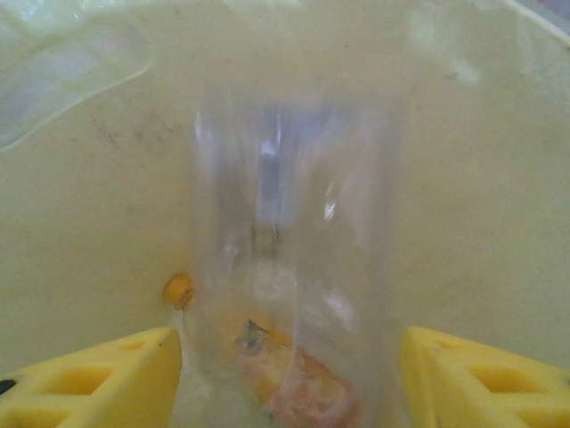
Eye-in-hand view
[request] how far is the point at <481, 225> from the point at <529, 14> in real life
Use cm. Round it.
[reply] 9 cm
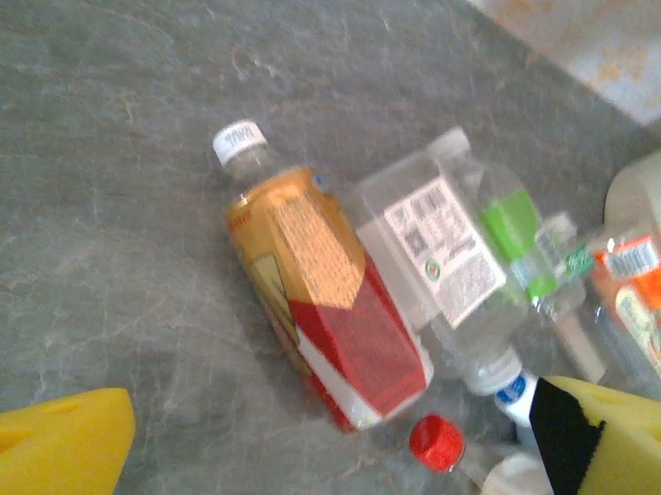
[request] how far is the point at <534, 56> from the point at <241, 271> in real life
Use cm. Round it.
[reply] 42 cm
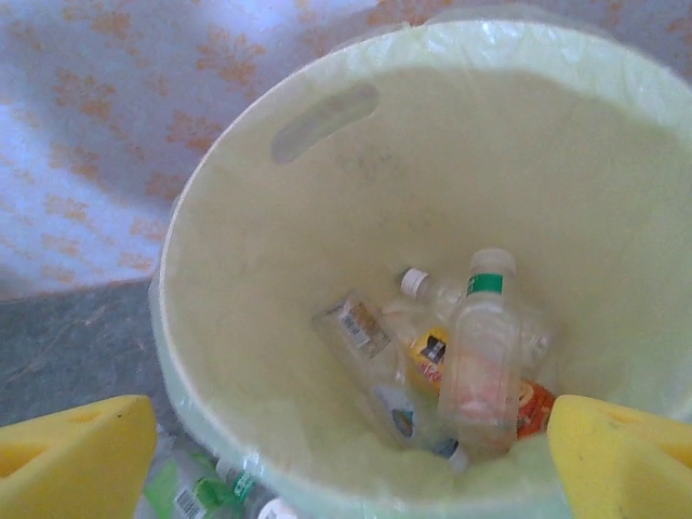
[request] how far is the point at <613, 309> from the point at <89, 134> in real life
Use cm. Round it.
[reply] 47 cm
